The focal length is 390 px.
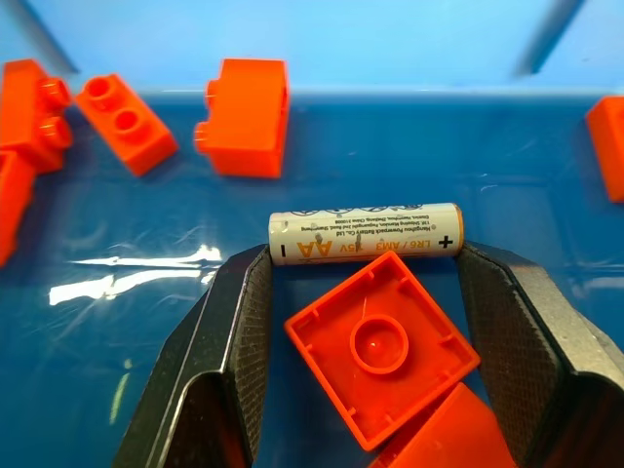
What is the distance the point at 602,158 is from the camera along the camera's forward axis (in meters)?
0.12

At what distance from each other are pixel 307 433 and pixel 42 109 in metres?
0.12

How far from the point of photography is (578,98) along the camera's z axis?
0.407 feet

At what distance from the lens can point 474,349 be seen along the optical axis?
93 mm

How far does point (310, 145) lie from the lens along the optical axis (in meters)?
0.12

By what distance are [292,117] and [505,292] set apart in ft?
0.27

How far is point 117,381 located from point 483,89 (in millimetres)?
138

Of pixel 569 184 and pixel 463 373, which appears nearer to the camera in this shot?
pixel 463 373

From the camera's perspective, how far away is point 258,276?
91mm

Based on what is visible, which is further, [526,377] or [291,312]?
[291,312]

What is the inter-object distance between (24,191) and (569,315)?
13.6 cm

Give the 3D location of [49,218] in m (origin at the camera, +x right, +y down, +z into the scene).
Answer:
(-0.077, -0.004, 0.113)

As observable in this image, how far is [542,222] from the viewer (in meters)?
0.11

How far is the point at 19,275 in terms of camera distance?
0.350ft

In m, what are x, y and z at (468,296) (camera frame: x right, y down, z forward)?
(0.040, 0.016, 0.096)

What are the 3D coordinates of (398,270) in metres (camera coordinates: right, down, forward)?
(0.023, 0.009, 0.098)

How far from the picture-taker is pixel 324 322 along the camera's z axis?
0.10 metres

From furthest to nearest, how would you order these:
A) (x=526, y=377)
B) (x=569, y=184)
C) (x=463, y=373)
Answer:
(x=569, y=184)
(x=463, y=373)
(x=526, y=377)

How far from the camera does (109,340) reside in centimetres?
10.1

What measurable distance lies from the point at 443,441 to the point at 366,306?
34 mm

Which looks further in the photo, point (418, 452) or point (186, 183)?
point (186, 183)

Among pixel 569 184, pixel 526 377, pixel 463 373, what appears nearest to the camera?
pixel 526 377

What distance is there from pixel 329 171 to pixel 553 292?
0.07 meters
